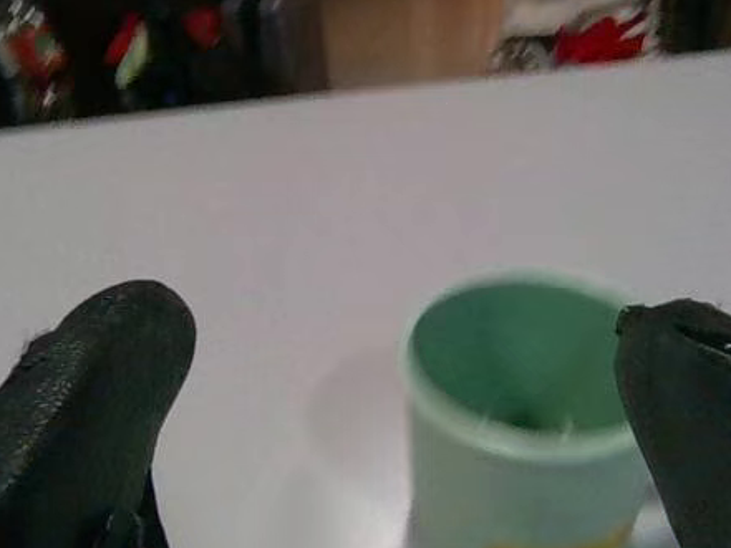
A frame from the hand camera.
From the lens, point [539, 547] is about 8.1 inches away.
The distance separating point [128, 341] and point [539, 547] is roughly 6.6 inches.
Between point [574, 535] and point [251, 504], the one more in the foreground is point [574, 535].
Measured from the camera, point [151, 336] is 3.5 inches away.
